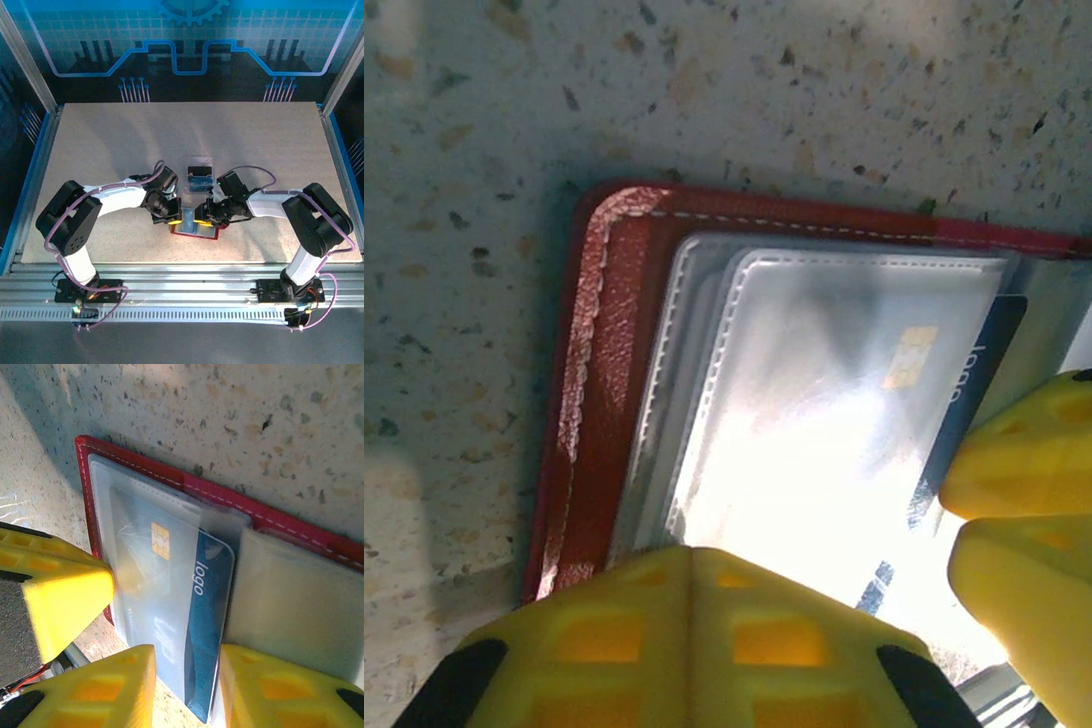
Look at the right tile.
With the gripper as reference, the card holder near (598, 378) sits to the left.
